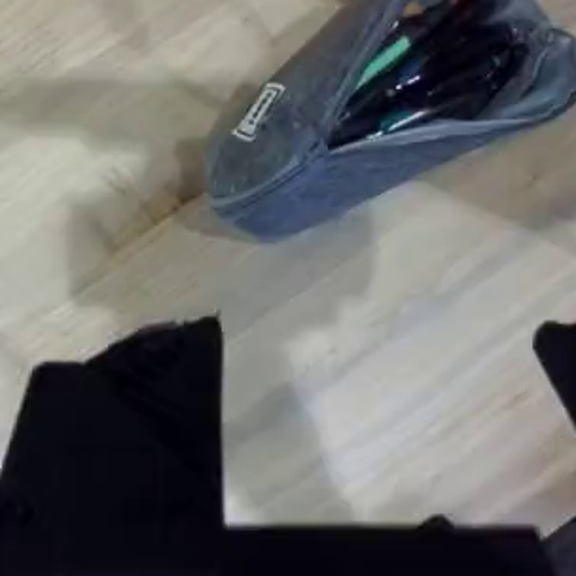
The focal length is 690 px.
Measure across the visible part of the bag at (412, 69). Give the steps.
True span ≈ 22.3 cm
Endpoints: (207, 162), (542, 11)
Apparent span = √((542 − 207)² + (162 − 11)²) = 367 px
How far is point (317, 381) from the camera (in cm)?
47.5
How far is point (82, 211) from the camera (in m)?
0.434
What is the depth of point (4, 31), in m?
0.412
